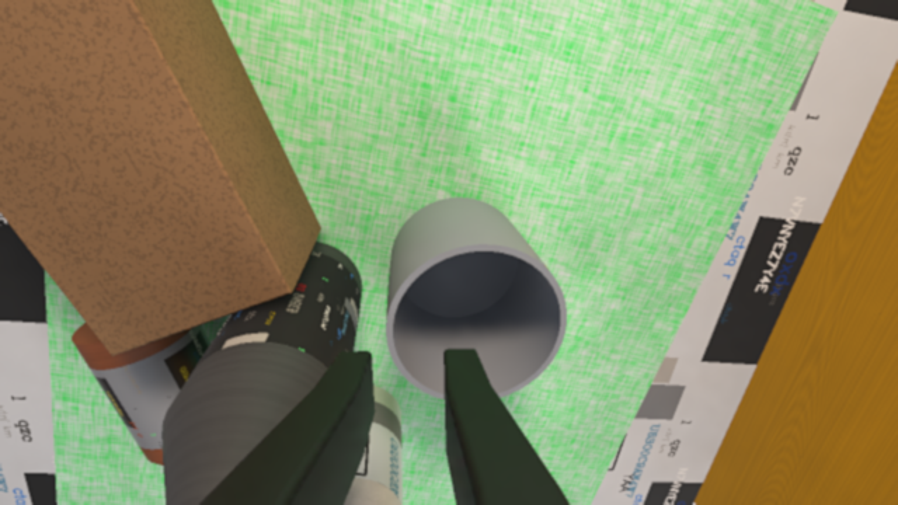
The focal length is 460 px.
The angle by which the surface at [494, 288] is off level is 0°.
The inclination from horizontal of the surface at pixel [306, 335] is 90°.
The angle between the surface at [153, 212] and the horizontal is 0°.
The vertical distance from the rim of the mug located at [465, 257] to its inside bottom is 73 mm.
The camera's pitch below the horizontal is 67°.
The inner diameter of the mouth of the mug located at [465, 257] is 75 mm.
